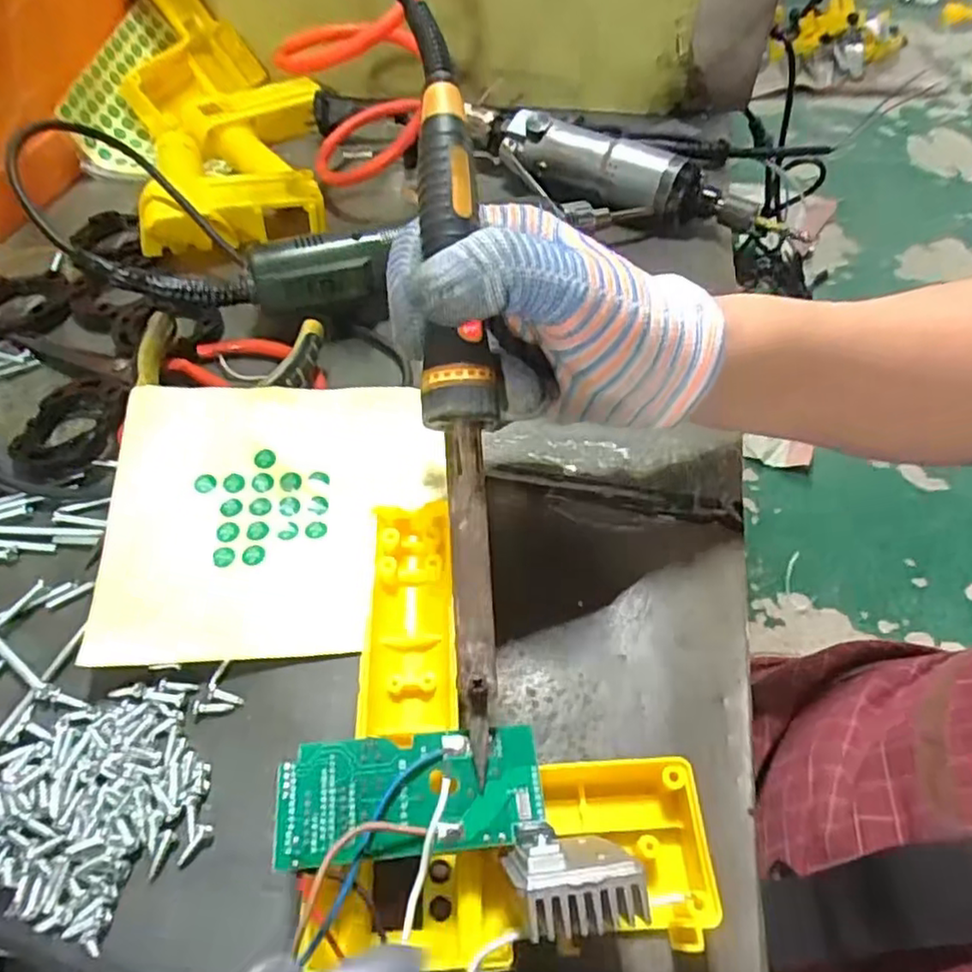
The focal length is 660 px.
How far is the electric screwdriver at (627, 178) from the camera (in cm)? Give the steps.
Edge pixels: (499, 141), (755, 219)
Actual size parallel to the image plane ≈ 18.0 cm
Size in pixels = sqrt((755 - 499)^2 + (219 - 141)^2) = 268 px
Distance = focal length * actual size / size in pixels = 660 * 18.0 / 268 = 44.3 cm
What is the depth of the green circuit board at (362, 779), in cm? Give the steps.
Edge pixels: (274, 811), (539, 779)
Actual size parallel to the image plane ≈ 7.9 cm
Size in pixels = sqrt((539 - 274)^2 + (811 - 779)^2) = 267 px
Distance = focal length * actual size / size in pixels = 660 * 7.9 / 267 = 19.5 cm
